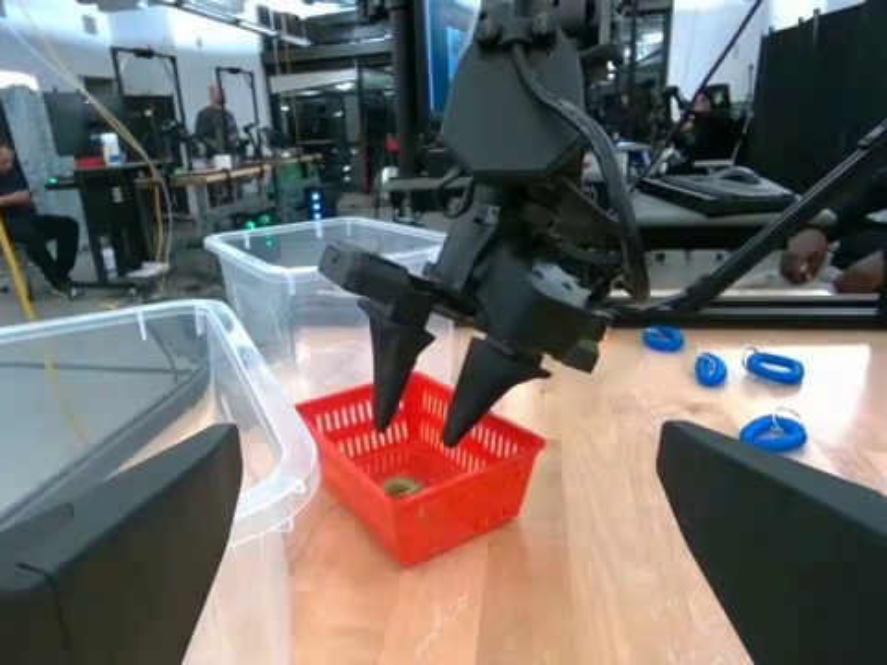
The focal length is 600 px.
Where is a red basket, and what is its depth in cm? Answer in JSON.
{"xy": [472, 477], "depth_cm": 33.1}
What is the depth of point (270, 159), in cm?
393.4
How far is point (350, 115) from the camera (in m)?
4.396
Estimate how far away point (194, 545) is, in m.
0.088
